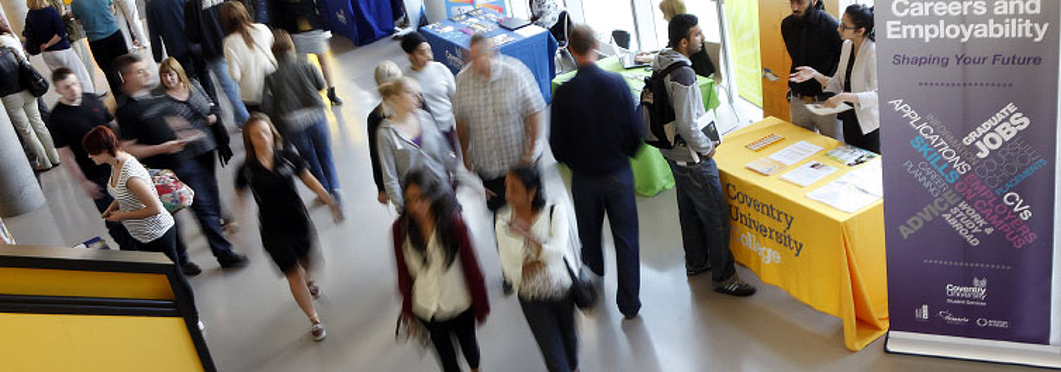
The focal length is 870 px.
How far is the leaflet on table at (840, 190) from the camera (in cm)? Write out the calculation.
Opposite edges: (807, 197), (879, 160)
Physical span ≈ 39.9 cm
Apparent span = √((879 − 807)² + (197 − 160)²) = 81 px
Distance = focal length × physical span / apparent span = 870 × 39.9 / 81 = 428.6 cm
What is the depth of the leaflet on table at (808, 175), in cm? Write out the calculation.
Opposite edges: (780, 177), (837, 169)
Physical span ≈ 29.9 cm
Apparent span = √((837 − 780)² + (177 − 169)²) = 58 px
Distance = focal length × physical span / apparent span = 870 × 29.9 / 58 = 448.5 cm
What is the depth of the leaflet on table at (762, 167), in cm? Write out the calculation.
Opposite edges: (745, 165), (784, 167)
Physical span ≈ 21.2 cm
Apparent span = √((784 − 745)² + (167 − 165)²) = 39 px
Distance = focal length × physical span / apparent span = 870 × 21.2 / 39 = 472.9 cm
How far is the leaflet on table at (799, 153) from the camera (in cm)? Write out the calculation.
Opposite edges: (768, 157), (823, 148)
Physical span ≈ 30.8 cm
Apparent span = √((823 − 768)² + (157 − 148)²) = 56 px
Distance = focal length × physical span / apparent span = 870 × 30.8 / 56 = 478.5 cm
